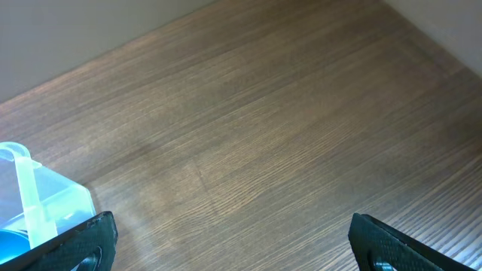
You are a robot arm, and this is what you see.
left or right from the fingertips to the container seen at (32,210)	left
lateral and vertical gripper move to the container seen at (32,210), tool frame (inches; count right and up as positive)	-7.6, -3.5
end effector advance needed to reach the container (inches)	4.1
